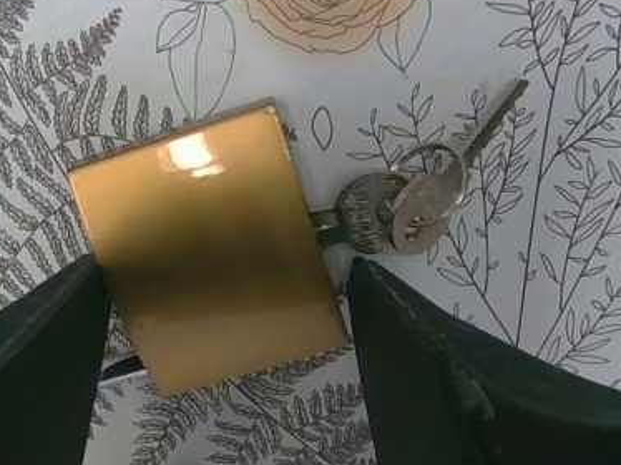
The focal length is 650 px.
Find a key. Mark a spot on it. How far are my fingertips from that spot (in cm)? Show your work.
Where the fingertips would meet: at (230, 272), depth ~ 14.9 cm
Key: at (357, 221), depth ~ 14.3 cm
Forward = object depth - fingertip depth = 14.3 - 14.9 = -0.6 cm
Right of the fingertips ~ 2.8 cm
Down from the fingertips ~ -1.2 cm
Total distance = sqrt(forward**2 + right**2 + down**2) = sqrt((-0.6)**2 + 2.8**2 + (-1.2)**2) = 3.1 cm
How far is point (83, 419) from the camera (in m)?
0.123
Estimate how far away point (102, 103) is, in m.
0.141
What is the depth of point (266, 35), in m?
0.137
